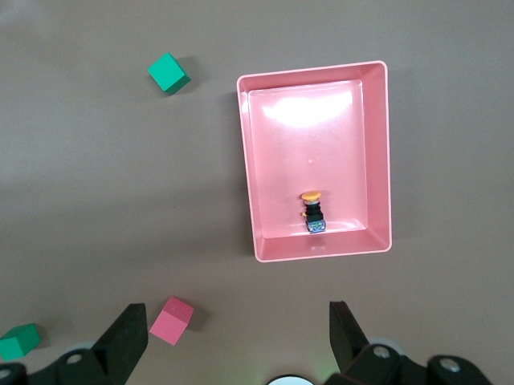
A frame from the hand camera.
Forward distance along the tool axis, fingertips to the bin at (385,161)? Close to 37.2 cm.
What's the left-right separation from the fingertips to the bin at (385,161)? Around 22.9 cm right.
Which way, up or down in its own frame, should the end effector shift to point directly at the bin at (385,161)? Move up.
